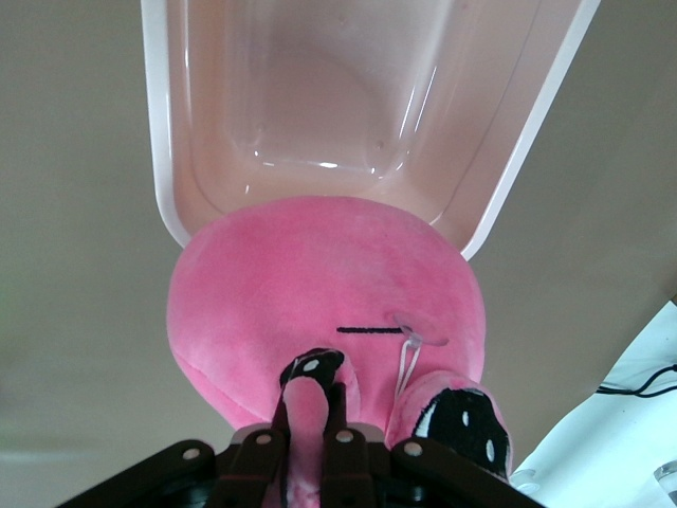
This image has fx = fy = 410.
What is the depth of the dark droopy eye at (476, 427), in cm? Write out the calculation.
Physical size ≈ 3.2 cm
Edges: (429, 404), (510, 444)
Apparent size = √((510 − 429)² + (444 − 404)²) = 90 px
Distance = focal length × physical size / apparent size = 410 × 3.2 / 90 = 14.6 cm
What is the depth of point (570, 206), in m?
0.481
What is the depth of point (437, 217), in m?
0.362
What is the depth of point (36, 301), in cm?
47.8
